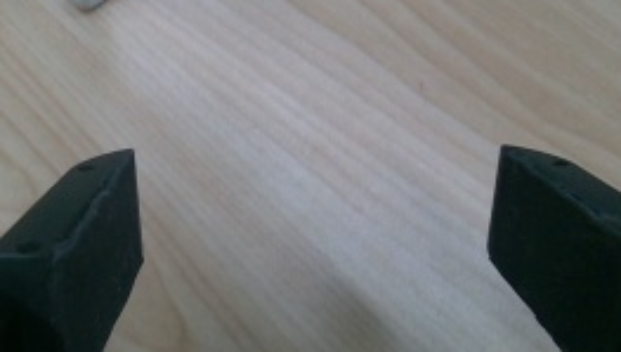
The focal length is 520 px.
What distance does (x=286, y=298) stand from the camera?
0.129m

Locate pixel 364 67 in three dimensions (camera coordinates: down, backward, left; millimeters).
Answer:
(-35, -163, -17)

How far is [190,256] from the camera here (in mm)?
128

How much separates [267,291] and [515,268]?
6.0 cm

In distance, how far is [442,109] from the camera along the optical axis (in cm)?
16.2

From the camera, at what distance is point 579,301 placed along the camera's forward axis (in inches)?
3.04

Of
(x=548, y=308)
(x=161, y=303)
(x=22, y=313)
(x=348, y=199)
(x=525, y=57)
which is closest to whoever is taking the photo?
(x=22, y=313)

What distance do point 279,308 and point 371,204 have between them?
0.038m

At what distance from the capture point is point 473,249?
14.5 centimetres

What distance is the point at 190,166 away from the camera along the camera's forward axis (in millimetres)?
137

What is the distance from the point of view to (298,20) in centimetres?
16.5

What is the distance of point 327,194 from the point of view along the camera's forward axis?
0.142 metres

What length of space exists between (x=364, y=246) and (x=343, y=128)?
35mm

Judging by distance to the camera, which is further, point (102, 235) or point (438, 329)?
point (438, 329)

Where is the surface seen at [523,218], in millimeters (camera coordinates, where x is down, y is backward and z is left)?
(7, -90, -36)

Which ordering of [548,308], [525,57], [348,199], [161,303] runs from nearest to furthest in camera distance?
[548,308]
[161,303]
[348,199]
[525,57]

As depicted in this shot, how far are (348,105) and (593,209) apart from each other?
89 millimetres

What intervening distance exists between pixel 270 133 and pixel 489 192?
0.066 m

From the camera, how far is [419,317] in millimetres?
134

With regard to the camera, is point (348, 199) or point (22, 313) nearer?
point (22, 313)

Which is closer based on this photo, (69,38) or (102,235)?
(102,235)

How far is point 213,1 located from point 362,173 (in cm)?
7.3

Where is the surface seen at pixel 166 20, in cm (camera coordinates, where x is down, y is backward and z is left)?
(-4.9, -15.5, 4.5)
